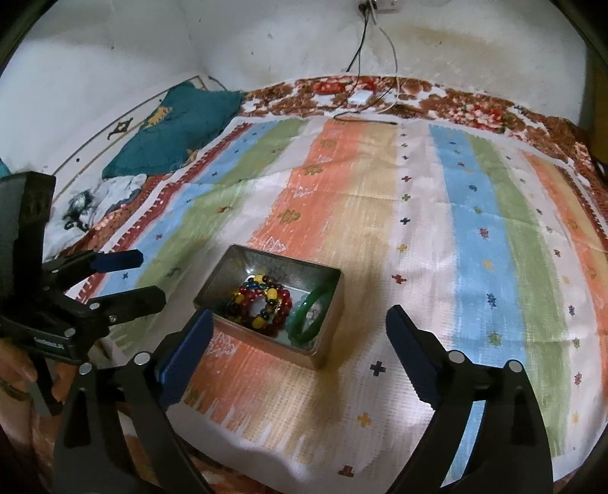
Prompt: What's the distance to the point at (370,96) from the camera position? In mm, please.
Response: 742 mm

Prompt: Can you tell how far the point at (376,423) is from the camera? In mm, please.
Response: 166 mm

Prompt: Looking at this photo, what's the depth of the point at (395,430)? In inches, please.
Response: 6.2 in

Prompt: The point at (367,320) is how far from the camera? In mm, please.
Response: 250 mm

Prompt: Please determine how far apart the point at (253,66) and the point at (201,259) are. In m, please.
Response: 1.100 m

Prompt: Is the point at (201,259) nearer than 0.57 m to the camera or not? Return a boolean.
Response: True

